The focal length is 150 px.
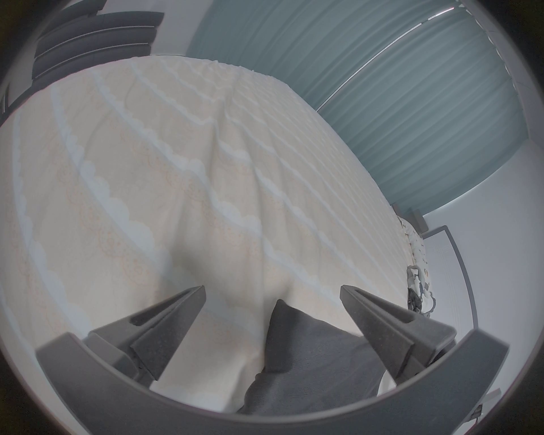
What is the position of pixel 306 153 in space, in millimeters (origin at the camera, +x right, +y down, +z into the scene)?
(83, -155, 330)

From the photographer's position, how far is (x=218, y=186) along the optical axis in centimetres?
14.2

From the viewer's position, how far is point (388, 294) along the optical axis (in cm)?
31.2

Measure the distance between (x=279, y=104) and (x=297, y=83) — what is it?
100.2cm

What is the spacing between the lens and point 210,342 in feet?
0.26

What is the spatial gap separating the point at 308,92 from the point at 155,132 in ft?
4.70

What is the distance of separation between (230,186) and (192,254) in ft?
0.26

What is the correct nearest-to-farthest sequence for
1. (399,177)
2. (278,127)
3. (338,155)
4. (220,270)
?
(220,270)
(278,127)
(338,155)
(399,177)

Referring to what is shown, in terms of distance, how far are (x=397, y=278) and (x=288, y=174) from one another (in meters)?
0.57

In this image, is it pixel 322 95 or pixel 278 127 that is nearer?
pixel 278 127

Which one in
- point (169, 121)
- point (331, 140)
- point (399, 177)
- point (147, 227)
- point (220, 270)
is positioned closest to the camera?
point (147, 227)

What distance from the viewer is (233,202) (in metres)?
0.14

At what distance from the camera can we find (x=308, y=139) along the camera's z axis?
399mm

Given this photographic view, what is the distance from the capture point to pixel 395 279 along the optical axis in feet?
1.31

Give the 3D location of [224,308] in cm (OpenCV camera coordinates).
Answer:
(-3.6, 7.0, 9.9)

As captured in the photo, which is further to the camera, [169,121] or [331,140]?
[331,140]

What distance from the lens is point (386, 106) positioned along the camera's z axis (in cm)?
84.9

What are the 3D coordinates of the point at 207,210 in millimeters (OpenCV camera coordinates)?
(-56, -6, 123)

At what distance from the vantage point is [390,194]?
1352 mm

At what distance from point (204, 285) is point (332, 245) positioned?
0.20m

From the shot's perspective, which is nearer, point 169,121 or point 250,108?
point 169,121

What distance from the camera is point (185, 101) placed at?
161mm

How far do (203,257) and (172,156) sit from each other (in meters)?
0.10
